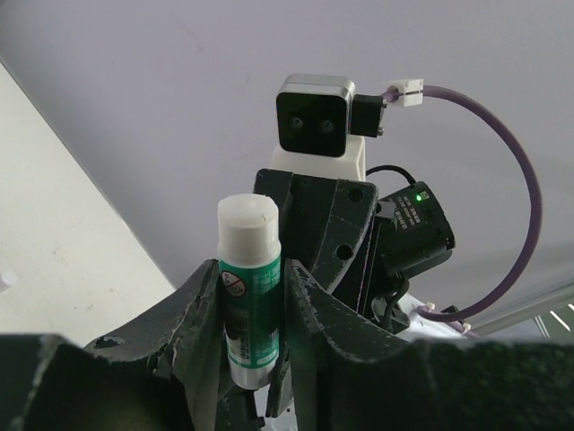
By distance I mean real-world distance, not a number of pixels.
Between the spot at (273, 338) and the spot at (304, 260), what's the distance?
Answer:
2.6in
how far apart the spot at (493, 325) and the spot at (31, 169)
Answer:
34.3in
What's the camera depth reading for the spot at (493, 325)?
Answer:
31.0in
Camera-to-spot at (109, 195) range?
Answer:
28.8in
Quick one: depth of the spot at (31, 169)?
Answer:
22.1in
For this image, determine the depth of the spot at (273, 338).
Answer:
5.2in
